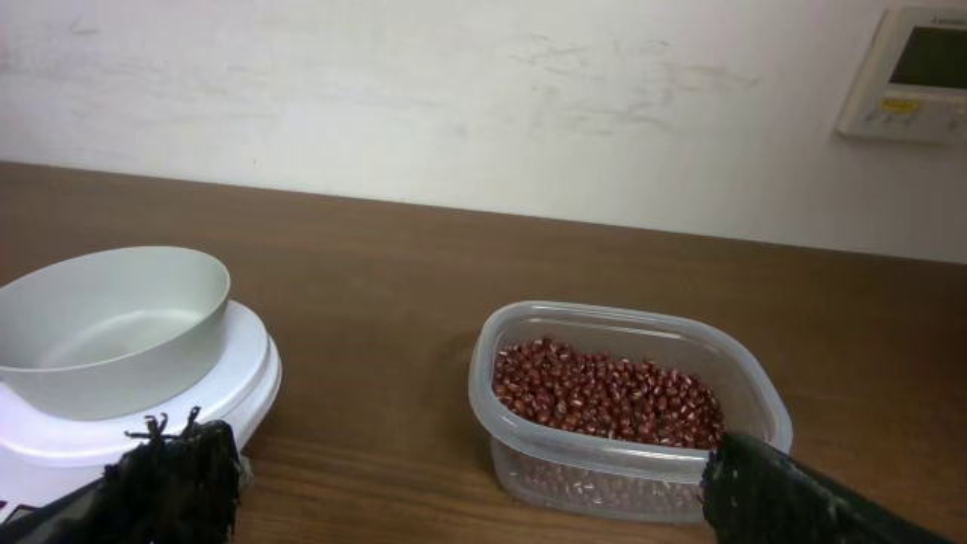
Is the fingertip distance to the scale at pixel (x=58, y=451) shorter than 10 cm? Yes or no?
no
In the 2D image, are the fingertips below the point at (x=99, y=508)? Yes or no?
no
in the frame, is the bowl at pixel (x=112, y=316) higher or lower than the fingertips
higher
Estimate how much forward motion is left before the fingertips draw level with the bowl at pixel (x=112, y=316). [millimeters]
197 mm
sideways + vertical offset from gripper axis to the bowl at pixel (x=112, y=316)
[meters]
left by 0.236 m; down by 0.084 m
